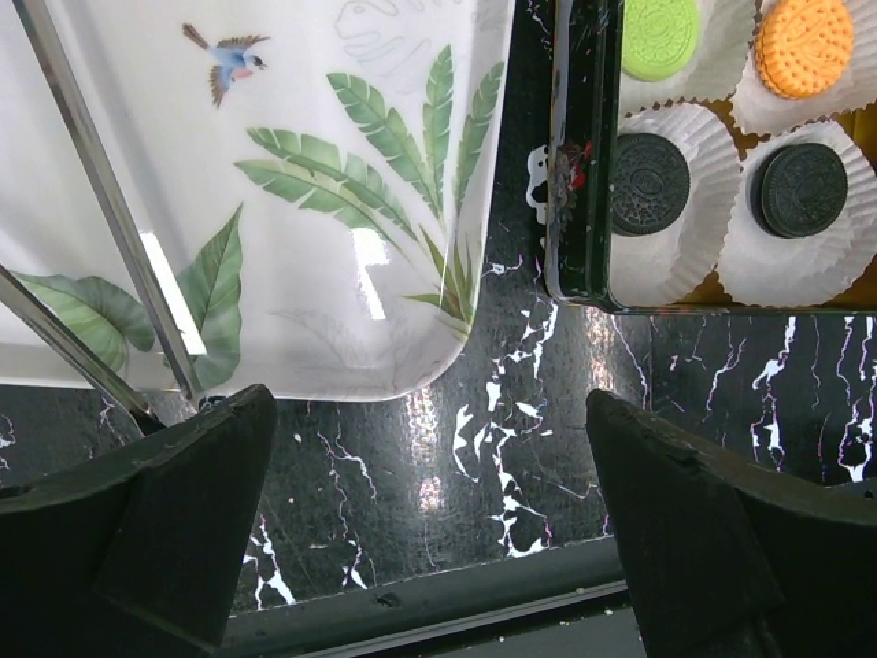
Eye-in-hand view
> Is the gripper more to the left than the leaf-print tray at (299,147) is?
no
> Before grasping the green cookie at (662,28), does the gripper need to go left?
no
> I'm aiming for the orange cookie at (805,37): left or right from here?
right
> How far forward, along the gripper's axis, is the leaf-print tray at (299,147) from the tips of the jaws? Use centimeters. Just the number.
11.7
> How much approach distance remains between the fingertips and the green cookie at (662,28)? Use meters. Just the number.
0.178
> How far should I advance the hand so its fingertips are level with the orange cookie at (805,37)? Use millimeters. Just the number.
188
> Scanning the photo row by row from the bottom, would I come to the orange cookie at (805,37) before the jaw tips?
no
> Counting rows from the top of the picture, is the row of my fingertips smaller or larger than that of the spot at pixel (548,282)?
larger
